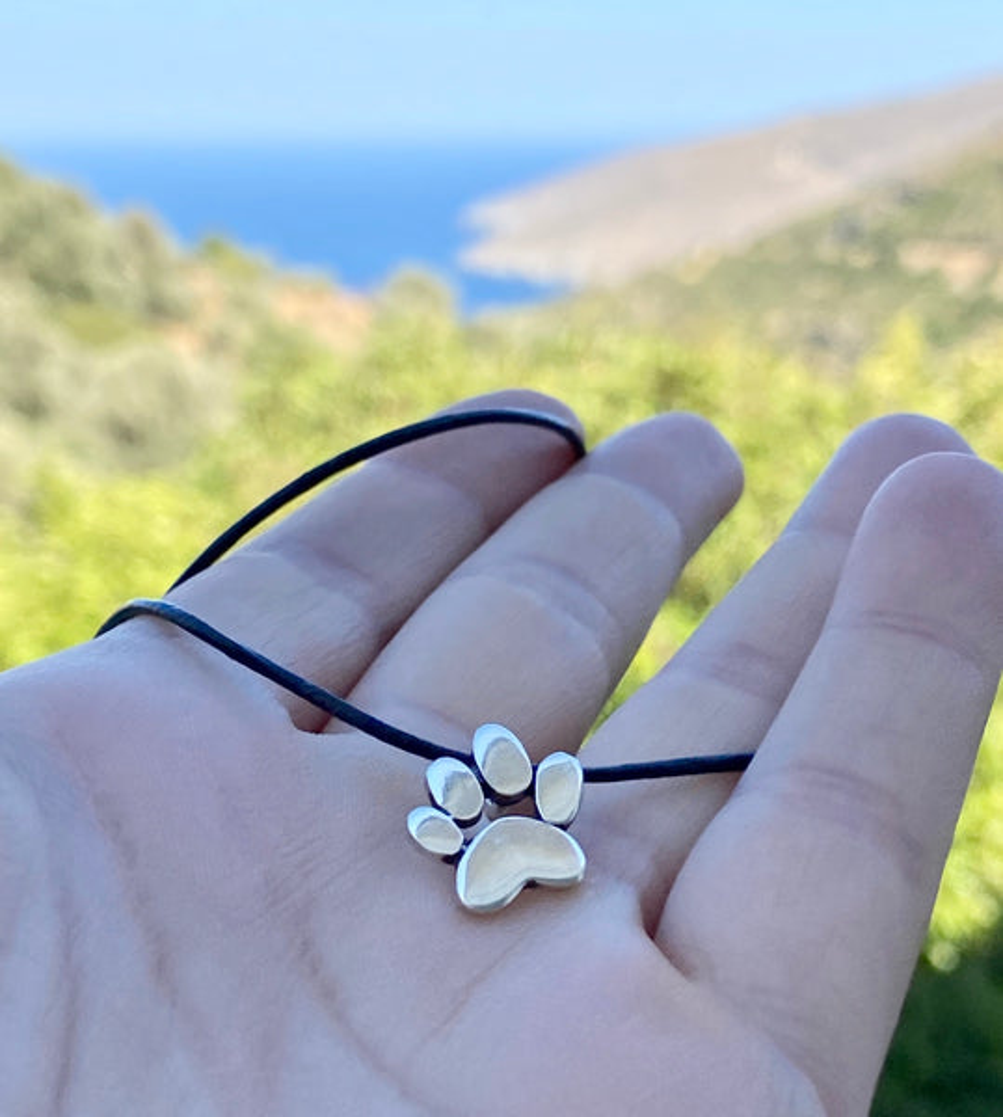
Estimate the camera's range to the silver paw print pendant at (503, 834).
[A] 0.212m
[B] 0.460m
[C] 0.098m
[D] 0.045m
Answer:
A
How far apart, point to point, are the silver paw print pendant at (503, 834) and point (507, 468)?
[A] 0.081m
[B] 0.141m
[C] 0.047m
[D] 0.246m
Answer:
A
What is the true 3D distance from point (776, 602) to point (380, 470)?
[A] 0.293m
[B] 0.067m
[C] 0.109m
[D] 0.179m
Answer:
B
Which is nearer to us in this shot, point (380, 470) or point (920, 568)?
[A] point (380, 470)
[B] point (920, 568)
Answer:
B
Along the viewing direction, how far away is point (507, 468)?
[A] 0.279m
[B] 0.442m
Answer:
A
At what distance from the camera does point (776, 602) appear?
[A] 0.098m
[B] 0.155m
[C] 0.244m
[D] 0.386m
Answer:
C
